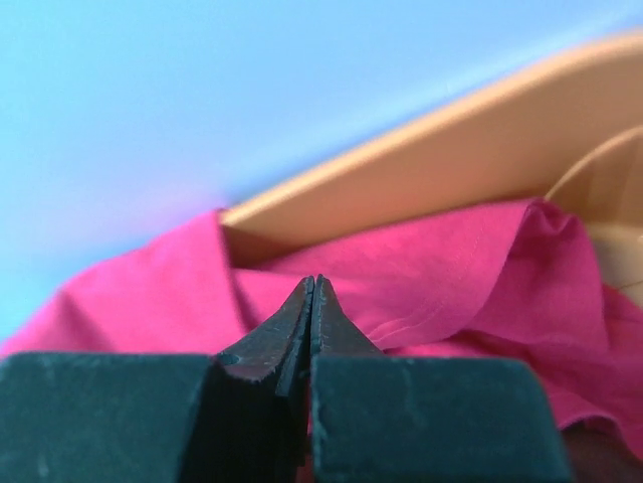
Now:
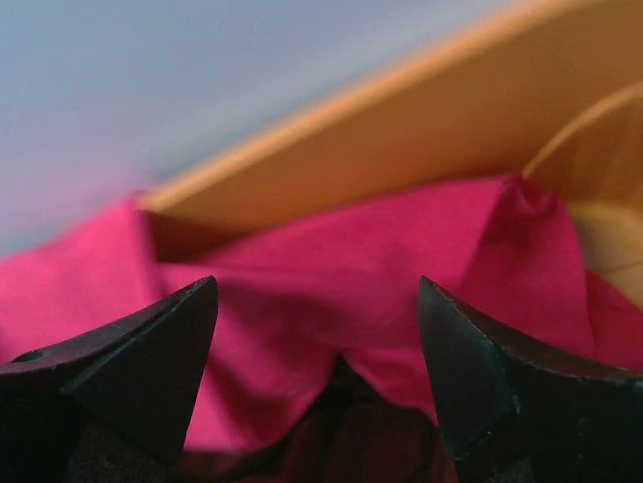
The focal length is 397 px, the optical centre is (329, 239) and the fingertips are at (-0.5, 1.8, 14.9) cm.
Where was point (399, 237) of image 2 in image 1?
[438, 252]
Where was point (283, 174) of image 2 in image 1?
[341, 198]
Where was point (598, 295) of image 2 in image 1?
[615, 307]
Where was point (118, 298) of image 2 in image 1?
[204, 296]
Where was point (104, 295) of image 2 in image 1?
[193, 295]
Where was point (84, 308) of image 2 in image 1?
[175, 305]
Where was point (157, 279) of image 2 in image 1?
[235, 280]
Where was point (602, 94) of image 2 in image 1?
[610, 134]
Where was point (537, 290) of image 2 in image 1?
[557, 300]
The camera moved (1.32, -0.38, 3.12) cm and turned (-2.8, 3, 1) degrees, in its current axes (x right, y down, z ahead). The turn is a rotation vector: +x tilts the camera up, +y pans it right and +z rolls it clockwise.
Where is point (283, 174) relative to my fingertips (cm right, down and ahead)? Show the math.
Same point in image 1: (341, 198)
Lens distortion: small
With the camera's turn undone = (341, 198) rotated by (2.8, -3, -1) degrees = (319, 178)
Shift in x = 319 − 283 = 36 px
Pixels from centre = 319 − 329 = -10 px
Depth = (focal length × move right − pixels from centre × move ahead) / shift = (397 × 1.32 − (-10) × 3.12) / 36 = (524.04 − (-31.2)) / 36 = 555.24 / 36 = 15.4 cm
Right of the camera = (x − centre x) × depth / focal length = (283 − 329) × 15.4 / 397 = -1.8 cm
Down from the camera = (y − centre y) × depth / focal length = (174 − 239) × 15.4 / 397 = -2.5 cm
Offset = (right, down, depth) − fingertips = (-1.8, -2.5, 15.4) − (-0.5, 1.8, 14.9) = (-1.3, -4.3, 0.5) cm
Between the fingers? no
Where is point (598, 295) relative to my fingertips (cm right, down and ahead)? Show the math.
Same point in image 1: (615, 307)
Lens distortion: small
With the camera's turn undone = (615, 307) rotated by (2.8, -3, -1) degrees = (584, 281)
Shift in x = 584 − 598 = -14 px
Pixels from centre = 584 − 329 = 255 px
Depth = (focal length × move right − pixels from centre × move ahead) / shift = (397 × 1.32 − 255 × 3.12) / (-14) = (524.04 − 795.6) / (-14) = -271.56 / (-14) = 19.4 cm
Right of the camera ≈ 13.3 cm
Down from the camera ≈ 2.8 cm
Offset = (right, down, depth) − fingertips = (13.3, 2.8, 19.4) − (-0.5, 1.8, 14.9) = (13.8, 1.0, 4.5) cm
Between the fingers? no
